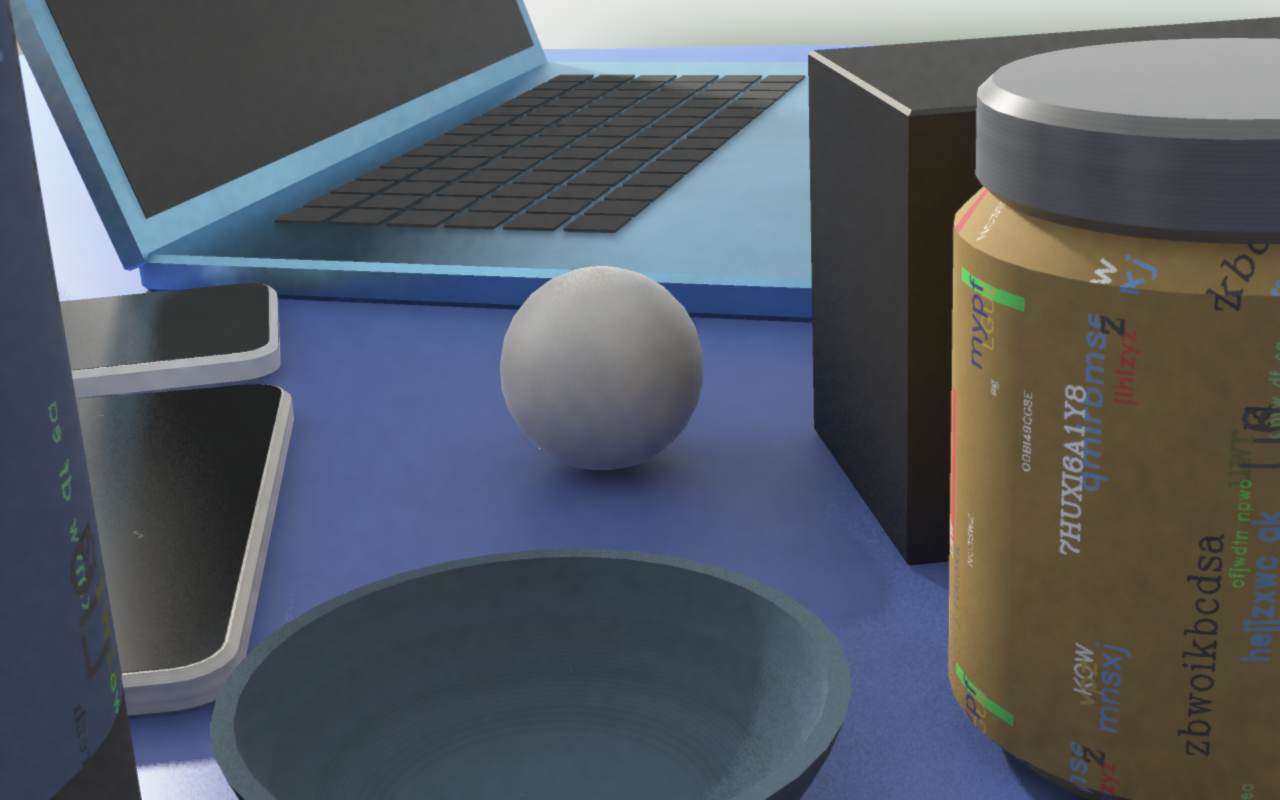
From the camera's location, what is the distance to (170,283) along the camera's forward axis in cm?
51.4

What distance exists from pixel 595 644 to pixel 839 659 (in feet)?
0.154

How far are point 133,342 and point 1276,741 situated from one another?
309mm

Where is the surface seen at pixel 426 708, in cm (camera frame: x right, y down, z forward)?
(-3.2, 4.6, 26.2)

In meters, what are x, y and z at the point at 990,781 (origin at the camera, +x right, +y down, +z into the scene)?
(0.050, 0.055, 0.252)

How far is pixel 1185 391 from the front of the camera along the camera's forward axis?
0.214 m

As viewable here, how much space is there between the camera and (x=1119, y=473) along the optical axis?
22.1 centimetres

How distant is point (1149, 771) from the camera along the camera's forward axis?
23.2 cm

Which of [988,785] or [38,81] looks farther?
[38,81]

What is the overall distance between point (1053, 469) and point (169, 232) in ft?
1.190

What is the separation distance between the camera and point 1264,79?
0.229 metres

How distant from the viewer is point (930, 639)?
0.961ft

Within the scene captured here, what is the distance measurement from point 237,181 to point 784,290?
0.670ft

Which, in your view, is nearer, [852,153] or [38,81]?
[852,153]

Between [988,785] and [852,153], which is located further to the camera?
[852,153]

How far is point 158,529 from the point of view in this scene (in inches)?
13.06

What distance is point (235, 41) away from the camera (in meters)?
0.588
